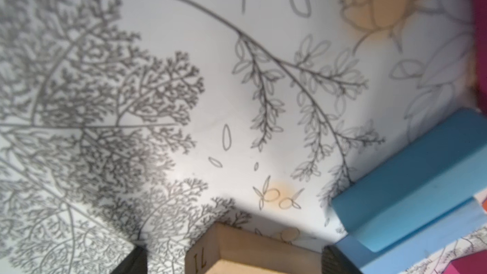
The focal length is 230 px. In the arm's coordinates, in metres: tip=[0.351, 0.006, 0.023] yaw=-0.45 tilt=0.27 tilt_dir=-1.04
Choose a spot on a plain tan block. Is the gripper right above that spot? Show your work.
Plain tan block: at (240, 266)
Going straight down, the gripper lands at: (231, 256)
Gap right in the picture ≈ 0.002 m
Gap up in the picture ≈ 0.008 m, after correcting for the viewing angle (in raw pixels, the point is below the landing spot)
Picture right, in the arm's axes = (cos(yaw), sin(yaw)) = (cos(-0.45), sin(-0.45)) = (0.900, -0.435)
Picture up, in the arm's axes = (-sin(yaw), cos(yaw)) = (0.435, 0.900)
Move = gap right × picture right + gap up × picture up = 0.002 × (0.900, -0.435) + 0.008 × (0.435, 0.900) = (0.005, 0.006) m
Goal = tip + move = (0.351, 0.006) + (0.005, 0.006) = (0.356, 0.012) m
Distance to move = √(0.005² + 0.006²) = 0.008 m
Lined up (within 0.02 m)? 0.008 < 0.02, so yes
